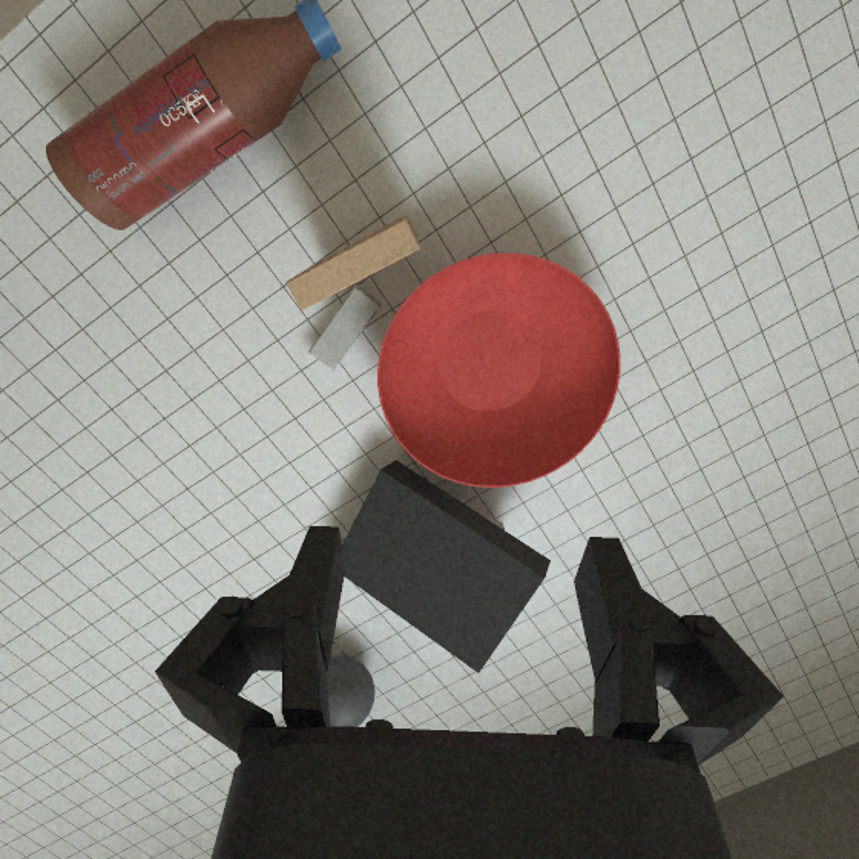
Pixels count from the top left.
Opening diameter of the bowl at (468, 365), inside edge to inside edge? 169mm
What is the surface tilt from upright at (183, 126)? 71 deg
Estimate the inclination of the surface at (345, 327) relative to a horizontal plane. 0 deg
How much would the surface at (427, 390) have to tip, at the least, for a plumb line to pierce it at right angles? 31 deg
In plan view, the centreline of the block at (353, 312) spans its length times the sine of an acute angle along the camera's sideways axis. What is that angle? 42 deg
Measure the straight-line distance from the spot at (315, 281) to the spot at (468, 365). 178mm
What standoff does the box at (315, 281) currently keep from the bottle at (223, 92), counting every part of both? 80mm
